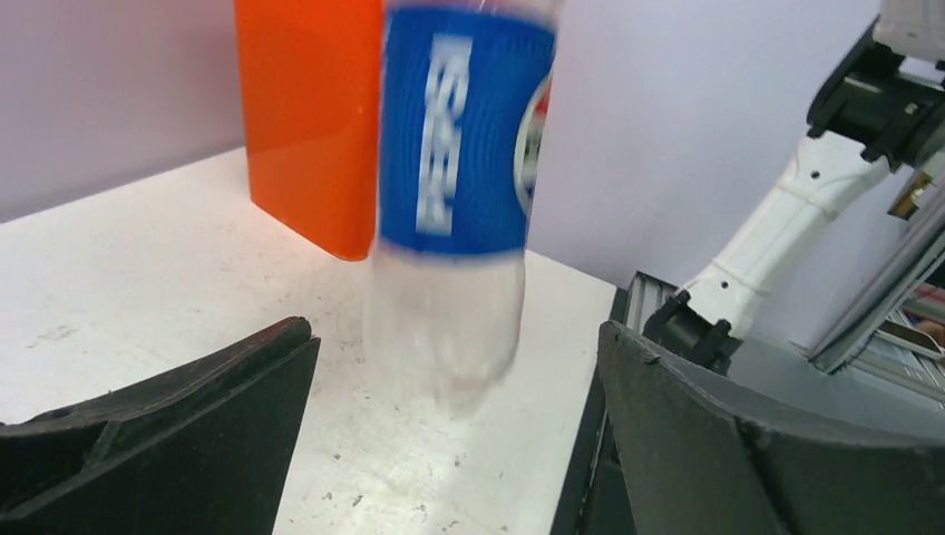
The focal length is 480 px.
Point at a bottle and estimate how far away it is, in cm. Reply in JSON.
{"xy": [467, 49], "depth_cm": 13.2}
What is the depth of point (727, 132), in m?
0.669
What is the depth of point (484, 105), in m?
0.139
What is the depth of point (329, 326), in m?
0.553
